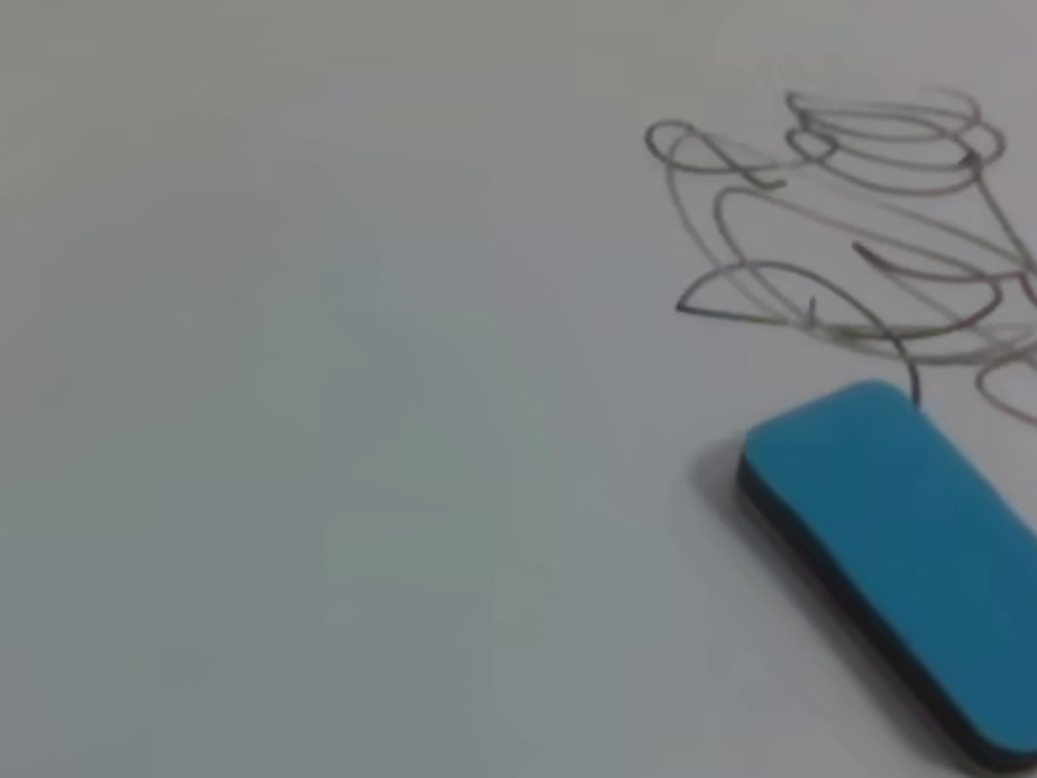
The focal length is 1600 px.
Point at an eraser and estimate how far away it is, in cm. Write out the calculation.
Position in the image: (945, 572)
Edges: (868, 641), (1009, 506)
Size in the image = sqrt((1009 - 868)**2 + (641 - 506)**2) = 195 px
Actual size ~ 4.9 cm
Distance = focal length * actual size / size in the image = 1600 * 4.9 / 195 = 40.2 cm
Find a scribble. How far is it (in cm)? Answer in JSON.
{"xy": [874, 250], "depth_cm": 46.3}
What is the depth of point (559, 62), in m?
0.51
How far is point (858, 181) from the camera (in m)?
0.48
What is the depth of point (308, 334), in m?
0.45
